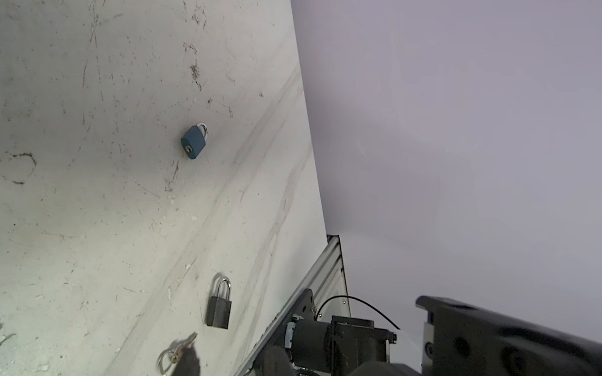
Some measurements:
1. Which sits further from the lens, the spot at pixel x=459, y=175 or the spot at pixel x=119, y=191?
That's the spot at pixel x=459, y=175.
2. Which sits further from the lens, the spot at pixel x=181, y=279 or the spot at pixel x=408, y=38?
That's the spot at pixel x=408, y=38.
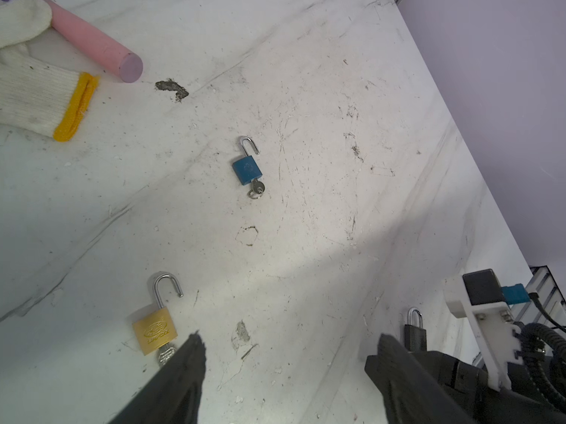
3. Which sits further from the lens, the spot at pixel x=522, y=113 or the spot at pixel x=223, y=178?
That's the spot at pixel x=522, y=113.
4. Which sits further from the lens, the spot at pixel x=552, y=44 or the spot at pixel x=443, y=336?
That's the spot at pixel x=552, y=44.
